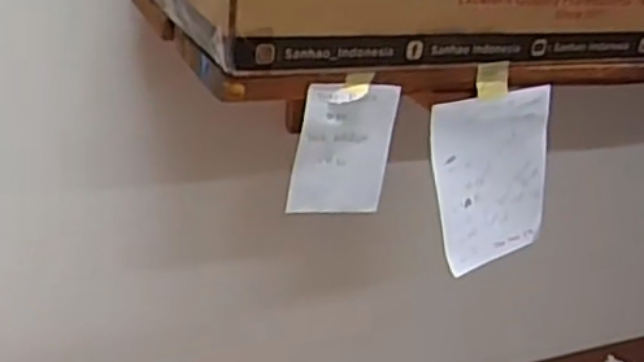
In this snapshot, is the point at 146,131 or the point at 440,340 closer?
the point at 146,131

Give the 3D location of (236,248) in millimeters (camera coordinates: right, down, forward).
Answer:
(-115, 90, 1098)

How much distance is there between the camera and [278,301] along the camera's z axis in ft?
3.74

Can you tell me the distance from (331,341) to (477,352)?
272mm

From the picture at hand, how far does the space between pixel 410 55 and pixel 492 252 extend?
0.653 feet

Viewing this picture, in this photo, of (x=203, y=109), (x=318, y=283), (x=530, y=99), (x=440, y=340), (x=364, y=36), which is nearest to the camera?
(x=364, y=36)

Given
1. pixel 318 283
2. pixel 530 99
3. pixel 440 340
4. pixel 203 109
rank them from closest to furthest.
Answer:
pixel 530 99 < pixel 203 109 < pixel 318 283 < pixel 440 340

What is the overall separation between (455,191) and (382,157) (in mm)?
73

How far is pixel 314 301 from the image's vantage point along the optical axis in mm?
1172

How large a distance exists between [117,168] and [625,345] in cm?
93.2

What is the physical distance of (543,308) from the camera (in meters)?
1.40

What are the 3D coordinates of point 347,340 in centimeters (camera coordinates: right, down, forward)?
(3.8, 23.8, 122.3)

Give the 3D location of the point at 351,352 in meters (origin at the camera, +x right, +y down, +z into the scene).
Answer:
(0.044, 0.257, 1.227)

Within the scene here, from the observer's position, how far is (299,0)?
1.799 ft

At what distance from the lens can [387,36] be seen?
0.59m

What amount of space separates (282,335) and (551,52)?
0.64 meters

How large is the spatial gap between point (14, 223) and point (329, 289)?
0.44 metres

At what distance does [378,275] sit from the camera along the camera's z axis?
1.23m

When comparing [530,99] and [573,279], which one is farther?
[573,279]

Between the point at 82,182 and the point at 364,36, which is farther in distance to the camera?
the point at 82,182

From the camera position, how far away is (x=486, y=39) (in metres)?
0.63

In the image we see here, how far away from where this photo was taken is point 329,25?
1.852 feet

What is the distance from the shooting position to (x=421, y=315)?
127.0 centimetres
